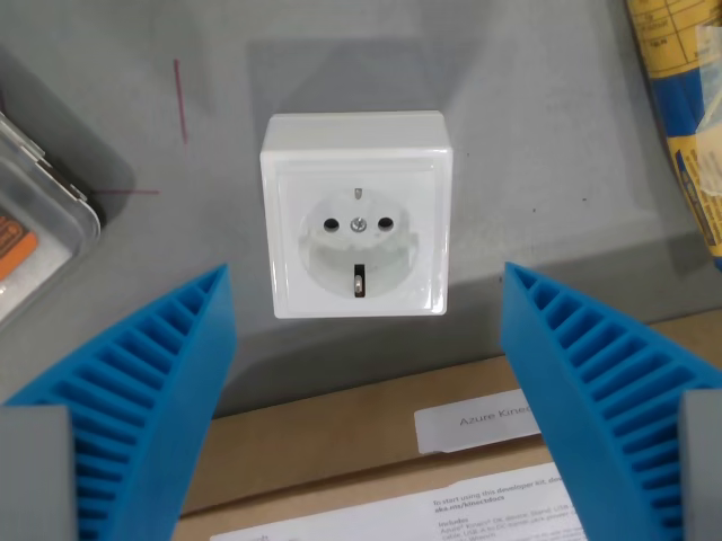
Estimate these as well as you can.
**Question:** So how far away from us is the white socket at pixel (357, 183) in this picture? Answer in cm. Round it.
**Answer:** 22 cm

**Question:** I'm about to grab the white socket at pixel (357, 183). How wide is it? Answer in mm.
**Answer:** 59 mm

